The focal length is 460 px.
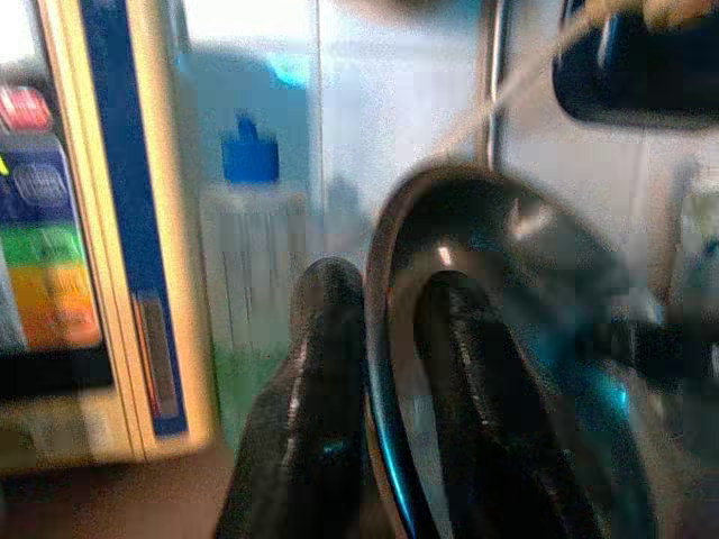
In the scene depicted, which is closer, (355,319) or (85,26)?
(355,319)

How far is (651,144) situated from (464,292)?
0.590 metres

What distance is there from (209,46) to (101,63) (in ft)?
0.739

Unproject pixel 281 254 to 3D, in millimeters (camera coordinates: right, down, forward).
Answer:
(-48, -8, 260)

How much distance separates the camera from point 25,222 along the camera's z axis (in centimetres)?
19.2

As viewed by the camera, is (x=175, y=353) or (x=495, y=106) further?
(x=495, y=106)

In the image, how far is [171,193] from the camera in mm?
211

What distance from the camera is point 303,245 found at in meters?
0.278

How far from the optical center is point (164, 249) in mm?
217

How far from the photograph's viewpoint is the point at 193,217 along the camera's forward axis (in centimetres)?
23.0

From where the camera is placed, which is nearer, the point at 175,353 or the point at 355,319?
the point at 355,319

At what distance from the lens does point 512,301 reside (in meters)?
0.186

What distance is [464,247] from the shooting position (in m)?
0.173

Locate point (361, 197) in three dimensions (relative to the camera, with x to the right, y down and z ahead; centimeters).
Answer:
(-0.4, -7.2, 45.6)

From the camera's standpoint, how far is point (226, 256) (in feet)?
0.787

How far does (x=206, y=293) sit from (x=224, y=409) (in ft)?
0.244

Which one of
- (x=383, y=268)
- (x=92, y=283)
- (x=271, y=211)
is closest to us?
(x=383, y=268)

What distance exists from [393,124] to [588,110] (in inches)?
8.31

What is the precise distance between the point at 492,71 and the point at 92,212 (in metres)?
0.392

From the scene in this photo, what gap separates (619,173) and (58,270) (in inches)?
22.79

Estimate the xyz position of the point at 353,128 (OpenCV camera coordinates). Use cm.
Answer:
(-1.1, -13.5, 43.8)

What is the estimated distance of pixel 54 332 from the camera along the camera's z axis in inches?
8.32

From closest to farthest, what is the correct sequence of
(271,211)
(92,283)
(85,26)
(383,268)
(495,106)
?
(383,268) < (85,26) < (92,283) < (271,211) < (495,106)
